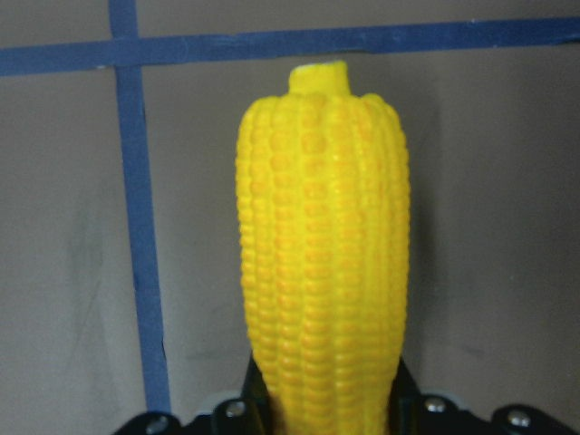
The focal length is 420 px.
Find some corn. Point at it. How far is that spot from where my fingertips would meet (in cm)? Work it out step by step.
Where the fingertips would meet: at (323, 372), depth ≈ 16.0 cm
Corn: at (323, 172), depth ≈ 10.6 cm
Ahead = object depth - fingertip depth = 10.6 - 16.0 = -5.4 cm
Right of the fingertips ≈ -0.4 cm
Down from the fingertips ≈ -7.1 cm
Straight-line distance = √(ahead² + right² + down²) = √((-5.4)² + (-0.4)² + (-7.1)²) = 8.9 cm
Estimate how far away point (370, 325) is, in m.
0.110
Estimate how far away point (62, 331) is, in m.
0.158
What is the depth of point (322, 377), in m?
0.111
